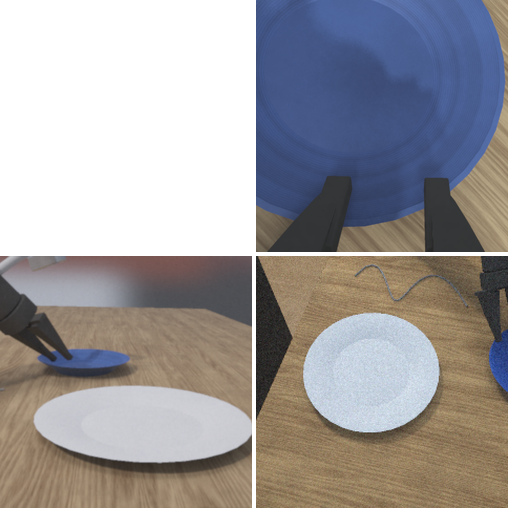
How much distance separates the camera from point 489,154? Approximately 7.2 inches.
Find the depth of the plate located at 344,99. Around 6.9 inches.
Where along the depth axis is point 388,156, counting from the camera? Roughly 6.6 inches from the viewpoint.
Straight-line distance, point 506,243 to point 314,36? Estimated: 6.1 inches.
I'd like to know the distance between point 288,119 and the plate located at 344,99. Looks like 1.2 inches.
camera to point 481,229 distance pls The depth is 6.8 inches.
Could you tell me how far apart point 481,229 and point 444,33 really are? 4.5 inches or so.
